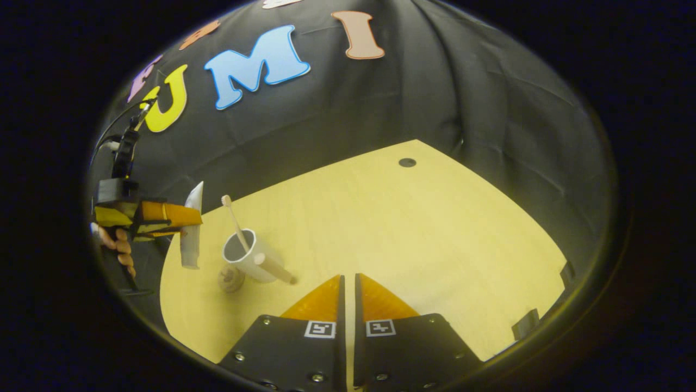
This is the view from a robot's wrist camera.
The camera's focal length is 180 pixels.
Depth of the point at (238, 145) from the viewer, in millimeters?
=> about 492 millimeters
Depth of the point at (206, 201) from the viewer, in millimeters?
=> about 576 millimeters
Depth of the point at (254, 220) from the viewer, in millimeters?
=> about 443 millimeters
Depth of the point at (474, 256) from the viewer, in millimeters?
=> about 232 millimeters
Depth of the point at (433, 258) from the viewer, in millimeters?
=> about 256 millimeters
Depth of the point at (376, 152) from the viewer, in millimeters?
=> about 598 millimeters
